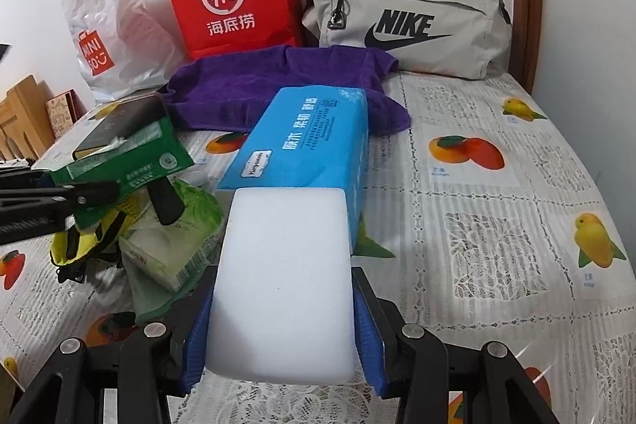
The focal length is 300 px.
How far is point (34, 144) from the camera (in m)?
0.821
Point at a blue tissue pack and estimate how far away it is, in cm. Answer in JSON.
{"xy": [308, 138], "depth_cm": 20.7}
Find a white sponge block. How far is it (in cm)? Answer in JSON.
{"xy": [282, 308], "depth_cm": 9.0}
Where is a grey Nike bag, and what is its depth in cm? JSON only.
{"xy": [445, 23], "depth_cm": 35.3}
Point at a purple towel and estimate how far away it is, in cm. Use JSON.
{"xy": [234, 82], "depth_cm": 46.6}
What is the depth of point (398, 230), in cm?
20.9
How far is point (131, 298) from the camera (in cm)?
20.0
